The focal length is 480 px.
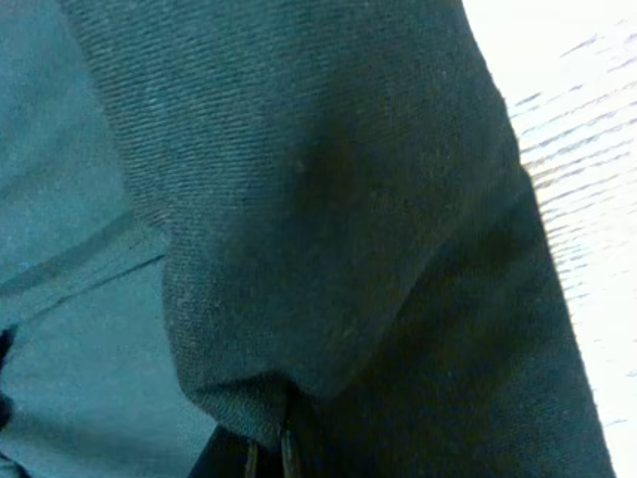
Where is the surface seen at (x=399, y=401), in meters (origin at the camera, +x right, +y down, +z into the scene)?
(0.023, 0.046, 0.140)

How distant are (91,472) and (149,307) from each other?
7.1 cm

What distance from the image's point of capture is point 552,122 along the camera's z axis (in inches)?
5.57

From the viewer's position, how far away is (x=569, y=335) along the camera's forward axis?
14.6 cm

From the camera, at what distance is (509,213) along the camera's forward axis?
5.72 inches

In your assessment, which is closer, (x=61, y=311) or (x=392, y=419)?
(x=392, y=419)

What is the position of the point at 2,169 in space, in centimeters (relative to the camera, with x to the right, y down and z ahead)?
(-11.4, -2.5, 16.2)

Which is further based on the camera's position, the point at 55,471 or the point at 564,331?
the point at 55,471

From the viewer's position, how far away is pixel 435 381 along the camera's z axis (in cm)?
14.2

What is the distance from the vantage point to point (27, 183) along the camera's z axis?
16.1 centimetres

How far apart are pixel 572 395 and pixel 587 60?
93 mm

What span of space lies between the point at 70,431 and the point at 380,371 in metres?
0.128

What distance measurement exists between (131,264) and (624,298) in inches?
6.01

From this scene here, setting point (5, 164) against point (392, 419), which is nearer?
point (392, 419)

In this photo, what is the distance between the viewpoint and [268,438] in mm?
74

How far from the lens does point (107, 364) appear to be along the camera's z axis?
6.72 inches

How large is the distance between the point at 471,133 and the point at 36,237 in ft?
0.484

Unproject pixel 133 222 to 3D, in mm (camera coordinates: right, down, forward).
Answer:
(-63, -6, 160)

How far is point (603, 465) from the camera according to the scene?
149mm

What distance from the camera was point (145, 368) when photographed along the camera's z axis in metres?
0.168
